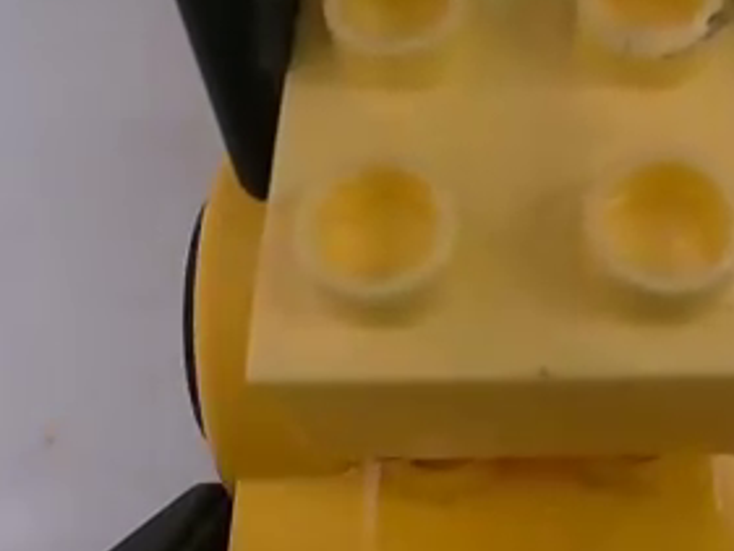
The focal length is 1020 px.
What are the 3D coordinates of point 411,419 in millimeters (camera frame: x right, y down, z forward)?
(3, 9, 68)

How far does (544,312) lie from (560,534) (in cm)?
2.6

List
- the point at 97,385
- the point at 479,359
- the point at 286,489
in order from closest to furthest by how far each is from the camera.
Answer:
the point at 479,359 < the point at 286,489 < the point at 97,385

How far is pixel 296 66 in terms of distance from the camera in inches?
2.83

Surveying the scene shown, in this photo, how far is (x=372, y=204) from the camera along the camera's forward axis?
0.066 metres

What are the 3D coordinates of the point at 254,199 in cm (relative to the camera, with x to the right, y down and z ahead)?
(-0.9, -0.7, 9.0)

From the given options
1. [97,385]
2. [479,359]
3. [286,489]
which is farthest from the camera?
[97,385]

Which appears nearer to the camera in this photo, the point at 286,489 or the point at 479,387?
the point at 479,387

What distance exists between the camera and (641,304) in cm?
6.1

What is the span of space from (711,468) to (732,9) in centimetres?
3.7

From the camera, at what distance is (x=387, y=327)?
64mm

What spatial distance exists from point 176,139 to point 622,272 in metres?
0.082

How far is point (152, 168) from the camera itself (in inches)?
5.09

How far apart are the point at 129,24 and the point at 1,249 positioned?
0.034 metres

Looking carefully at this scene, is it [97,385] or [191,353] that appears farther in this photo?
[97,385]

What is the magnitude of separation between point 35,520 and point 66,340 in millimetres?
19

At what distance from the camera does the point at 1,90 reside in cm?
13.8

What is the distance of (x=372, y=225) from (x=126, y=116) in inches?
2.96

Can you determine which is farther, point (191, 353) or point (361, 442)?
point (191, 353)

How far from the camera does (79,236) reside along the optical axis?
0.127m

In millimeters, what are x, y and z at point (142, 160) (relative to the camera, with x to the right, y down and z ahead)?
(-27, -14, 130)

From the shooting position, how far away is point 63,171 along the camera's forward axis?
13.1 centimetres

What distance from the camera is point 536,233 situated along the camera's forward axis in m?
0.064
